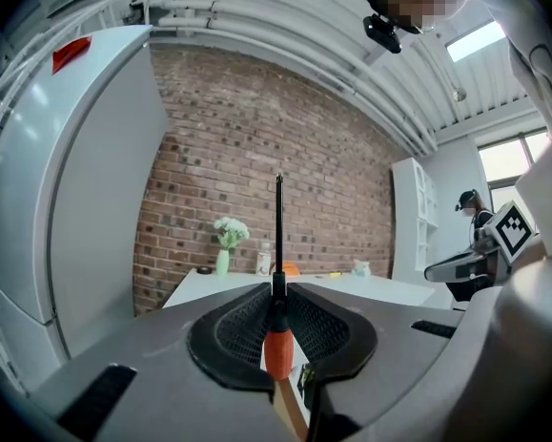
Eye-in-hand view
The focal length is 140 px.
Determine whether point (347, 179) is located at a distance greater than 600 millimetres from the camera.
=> Yes
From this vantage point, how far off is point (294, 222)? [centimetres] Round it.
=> Around 91 centimetres
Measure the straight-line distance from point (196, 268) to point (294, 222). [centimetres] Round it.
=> Around 62 centimetres
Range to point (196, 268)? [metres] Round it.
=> Around 0.69 metres
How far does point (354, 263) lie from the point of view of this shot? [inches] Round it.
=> Around 43 inches
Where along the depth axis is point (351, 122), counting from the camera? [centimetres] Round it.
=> Around 120 centimetres
